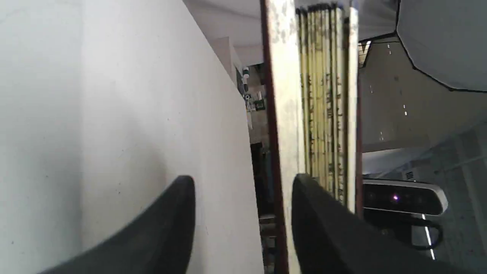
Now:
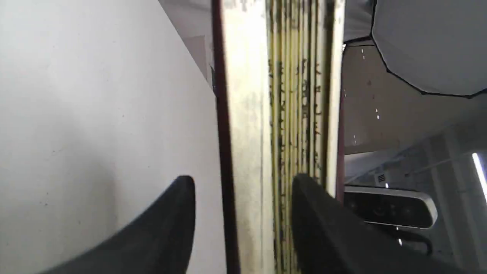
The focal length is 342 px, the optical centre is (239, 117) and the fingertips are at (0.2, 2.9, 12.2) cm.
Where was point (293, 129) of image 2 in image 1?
[320, 127]
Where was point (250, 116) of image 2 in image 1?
[289, 117]
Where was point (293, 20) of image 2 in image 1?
[318, 44]
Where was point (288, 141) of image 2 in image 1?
[316, 136]
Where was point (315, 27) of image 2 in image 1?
[335, 49]
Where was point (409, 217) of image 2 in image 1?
[422, 205]
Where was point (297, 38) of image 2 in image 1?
[321, 58]
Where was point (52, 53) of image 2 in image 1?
[118, 70]
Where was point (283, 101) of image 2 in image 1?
[312, 105]
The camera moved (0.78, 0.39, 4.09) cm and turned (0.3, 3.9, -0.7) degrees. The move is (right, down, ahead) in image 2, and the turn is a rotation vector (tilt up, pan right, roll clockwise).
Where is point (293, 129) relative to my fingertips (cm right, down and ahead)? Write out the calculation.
In image 1: (320, 127)
Lens distortion: small
Corrected for the turn = (320, 127) rotated by (-0.3, -3.9, 0.7) degrees = (296, 129)
Parallax in x = 296 − 293 = 3 px, too small to triangulate
Depth ≈ 13.5 cm
Right of the camera = (x − centre x) × depth / focal length = (293 − 239) × 13.5 / 342 = 2.1 cm
Down from the camera = (y − centre y) × depth / focal length = (129 − 117) × 13.5 / 342 = 0.5 cm
Offset = (right, down, depth) − fingertips = (2.1, 0.5, 13.5) − (0.2, 2.9, 12.2) = (1.9, -2.4, 1.3) cm
Between the fingers? no
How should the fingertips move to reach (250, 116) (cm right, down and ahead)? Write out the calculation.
In image 1: (289, 117)
Lens distortion: small
Corrected for the turn = (289, 117) rotated by (-0.3, -3.9, 0.7) degrees = (265, 119)
Parallax in x = 265 − 250 = 15 px
Pixels from centre = 265 − 239 = 26 px
Depth = (focal length × move right − pixels from centre × move ahead) / parallax = (342 × 0.78 − 26 × 4.09) / 15 = (266.76 − 106.34) / 15 = 160.42 / 15 = 10.7 cm
Right of the camera = (x − centre x) × depth / focal length = (250 − 239) × 10.7 / 342 = 0.3 cm
Down from the camera = (y − centre y) × depth / focal length = (116 − 117) × 10.7 / 342 = 0.0 cm
Offset = (right, down, depth) − fingertips = (0.3, 0.0, 10.7) − (0.2, 2.9, 12.2) = (0.1, -2.9, -1.5) cm
Between the fingers? no
